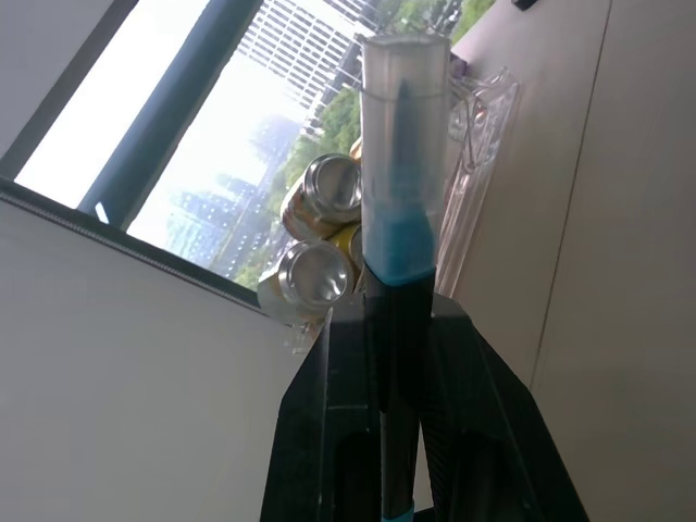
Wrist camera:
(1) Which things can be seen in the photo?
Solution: Gripper, capped pen, drink cans, clear plastic tray, window, buildings, trees
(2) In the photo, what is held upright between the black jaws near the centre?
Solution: It is a pen or marker with a blue end and a clear, frosted cap.
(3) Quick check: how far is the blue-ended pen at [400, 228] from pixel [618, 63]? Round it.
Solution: 0.30 m.
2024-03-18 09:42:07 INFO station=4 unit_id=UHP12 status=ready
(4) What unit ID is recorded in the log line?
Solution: The unit ID recorded is UHP12.
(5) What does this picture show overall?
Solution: A black gripper holds a blue-ended pen with a frosted cap in front of some drink cans and a clear plastic tray, beside a window looking out on buildings and trees.
